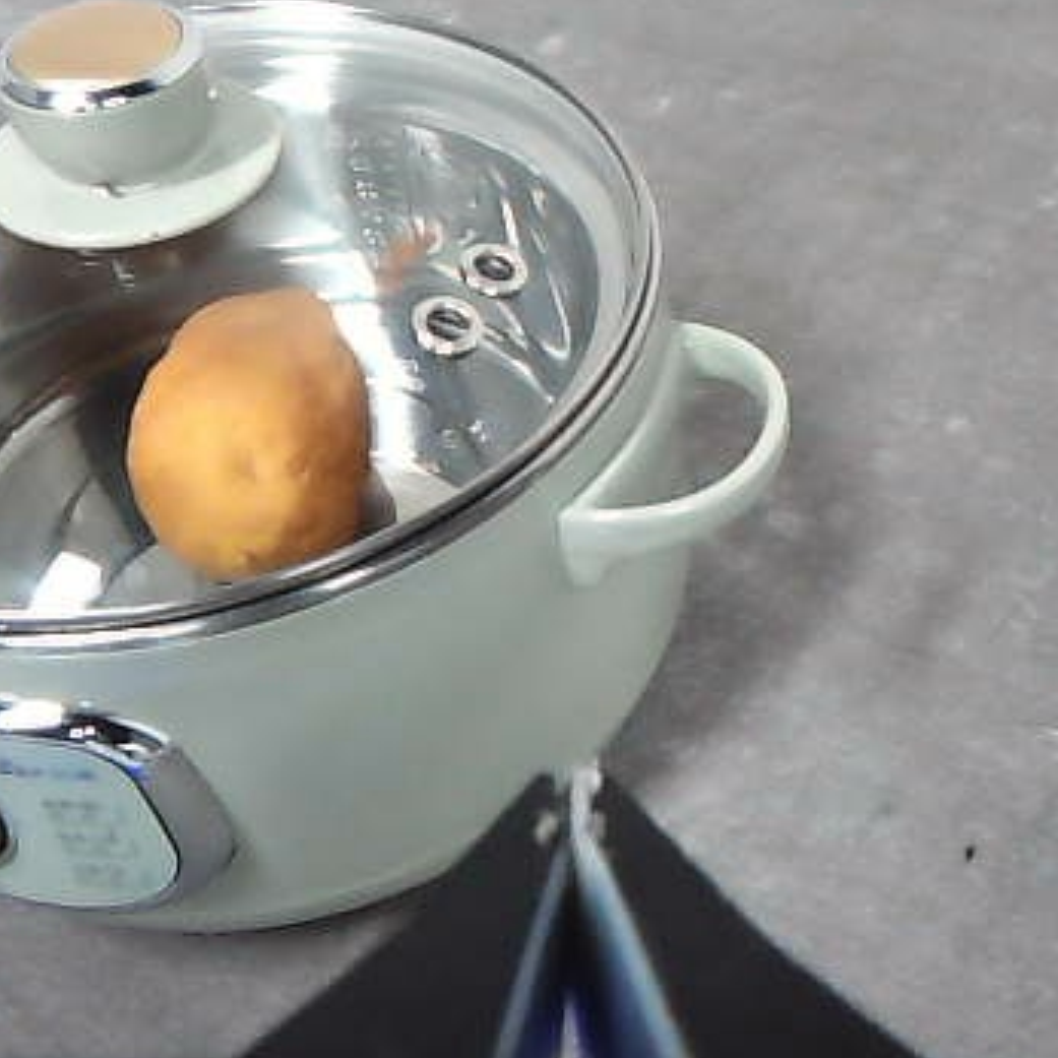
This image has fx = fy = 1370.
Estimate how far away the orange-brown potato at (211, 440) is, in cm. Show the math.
True size ≈ 6.4 cm
Edge pixels: (128, 454), (366, 415)
Size in the image = √((366 - 128)² + (454 - 415)²) = 241 px
Distance = focal length × true size / size in the image = 1370 × 6.4 / 241 = 36.4 cm
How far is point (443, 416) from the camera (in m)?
0.425
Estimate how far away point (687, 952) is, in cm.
9.4
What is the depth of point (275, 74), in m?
0.393
